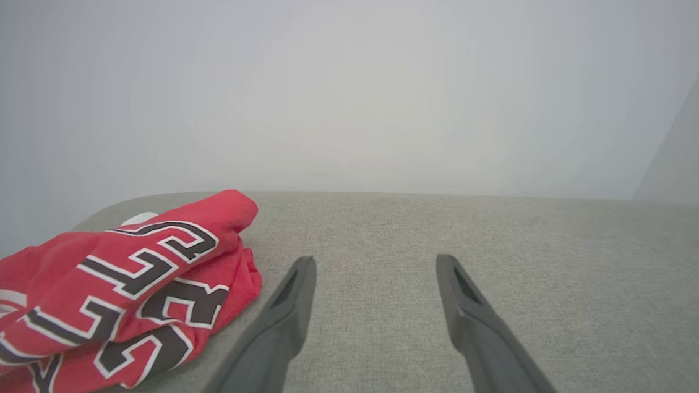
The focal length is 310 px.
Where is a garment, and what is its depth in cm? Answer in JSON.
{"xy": [109, 297], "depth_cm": 14.8}
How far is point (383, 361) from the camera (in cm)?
19.3
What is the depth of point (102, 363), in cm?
15.2
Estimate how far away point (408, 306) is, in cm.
22.9
